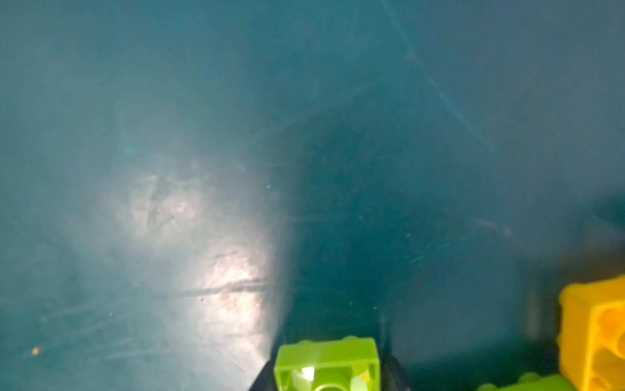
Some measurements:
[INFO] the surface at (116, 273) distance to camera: 85 mm.
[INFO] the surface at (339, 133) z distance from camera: 71 mm.
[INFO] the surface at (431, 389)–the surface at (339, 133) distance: 89 mm.
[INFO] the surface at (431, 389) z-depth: 86 mm.
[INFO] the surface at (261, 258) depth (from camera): 80 mm.
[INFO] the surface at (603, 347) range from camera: 67 mm.
